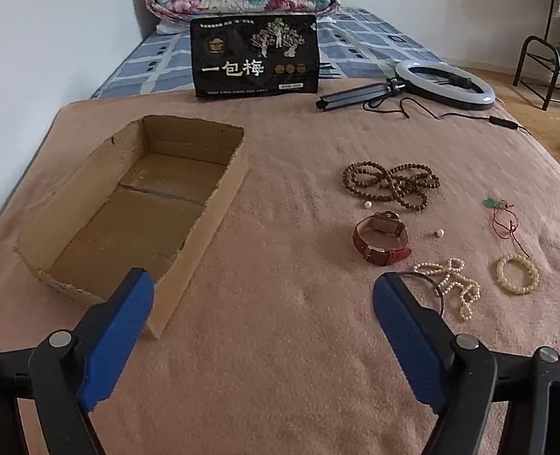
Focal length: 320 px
Operator: what depth is the spot at pixel column 303, row 188 at
a. 38.6 inches b. 15.5 inches c. 24.5 inches d. 60.9 inches
Robot: b. 15.5 inches
Operator: what depth is the spot at pixel column 164, row 67 at
a. 29.3 inches b. 204.6 inches c. 56.1 inches d. 107.1 inches
Robot: a. 29.3 inches
Operator: what depth is the watch @ column 381, row 236 at
a. 12.9 inches b. 22.4 inches c. 38.8 inches d. 67.3 inches
Robot: a. 12.9 inches
Operator: what depth is the spot at pixel column 289, row 426 at
a. 5.7 inches b. 8.5 inches
Robot: b. 8.5 inches
Operator: what depth is the spot at pixel column 111, row 412 at
a. 5.0 inches b. 13.9 inches c. 8.3 inches
Robot: c. 8.3 inches
Operator: what depth is the spot at pixel column 407, row 344 at
a. 5.2 inches b. 3.5 inches
Robot: b. 3.5 inches
Operator: Roughly how far is the spot at pixel column 289, row 426 from the watch @ column 381, row 236 in the actual scene?
a. 8.2 inches b. 2.8 inches c. 4.7 inches
Robot: a. 8.2 inches
